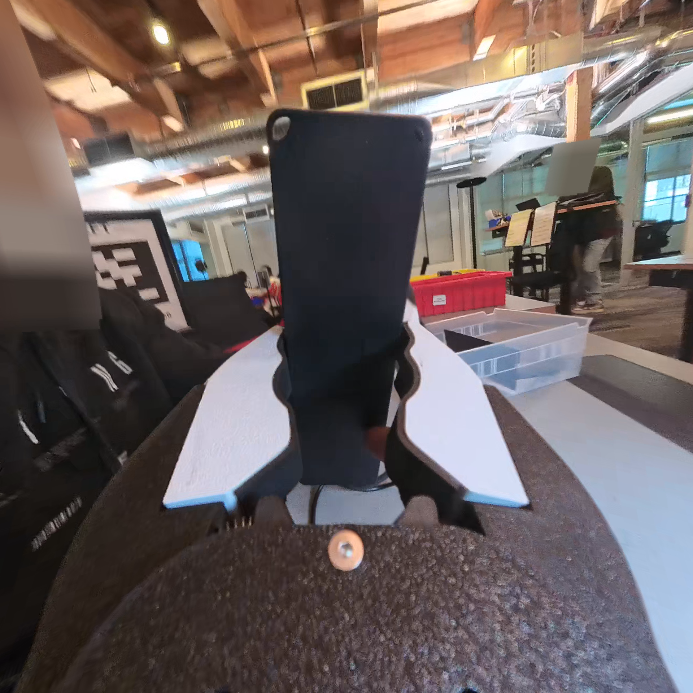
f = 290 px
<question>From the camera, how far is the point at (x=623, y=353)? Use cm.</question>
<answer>The camera is 56.5 cm from the point at (x=623, y=353).</answer>
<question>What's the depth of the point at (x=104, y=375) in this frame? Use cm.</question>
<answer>Roughly 33.4 cm.</answer>
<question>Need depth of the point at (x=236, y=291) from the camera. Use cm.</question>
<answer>Close to 134.4 cm.</answer>
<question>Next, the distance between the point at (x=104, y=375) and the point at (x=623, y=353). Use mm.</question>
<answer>My estimate is 850 mm.</answer>
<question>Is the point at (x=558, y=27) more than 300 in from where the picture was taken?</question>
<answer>no</answer>
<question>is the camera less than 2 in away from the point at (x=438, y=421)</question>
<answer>no</answer>
